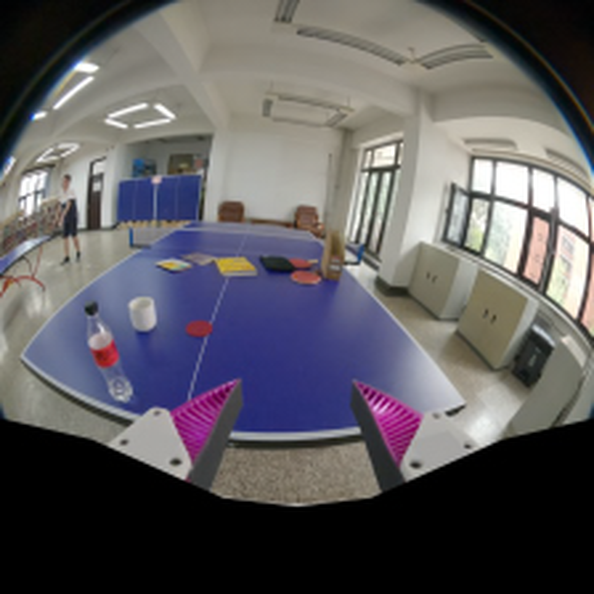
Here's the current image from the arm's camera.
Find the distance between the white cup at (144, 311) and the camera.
59.4 cm

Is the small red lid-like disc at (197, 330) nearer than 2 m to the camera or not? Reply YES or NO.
YES

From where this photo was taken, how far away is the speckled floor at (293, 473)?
91.5 cm

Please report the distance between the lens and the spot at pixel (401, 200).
321.7 cm

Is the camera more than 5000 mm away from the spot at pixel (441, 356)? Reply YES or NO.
NO

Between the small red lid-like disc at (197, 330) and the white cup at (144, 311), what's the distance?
18.6 cm

